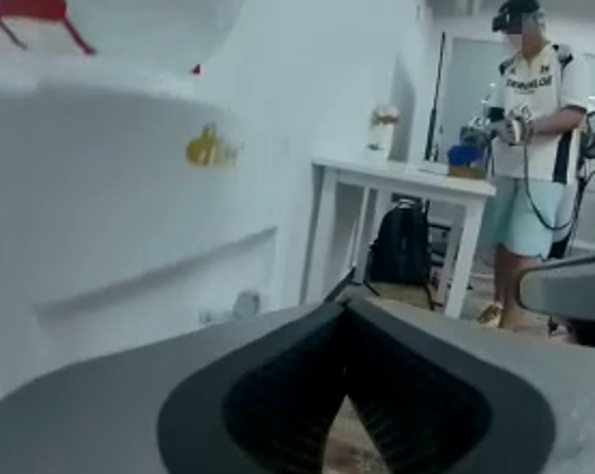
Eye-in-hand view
sensor-to-point at (179,116) distance (millimetres): 187
farther from camera (the point at (102,234) vs the point at (389,121)): point at (389,121)
the point at (50,241) range from camera (millimetres): 142
estimated 3D distance, the point at (102,234) to the point at (50,241) (millimetres): 28
camera depth of the point at (417,63) (millimetres): 2675
depth reading for the point at (520,142) (millimetres): 1049
dist the point at (389,121) to the point at (593,1) (millimetres): 3921
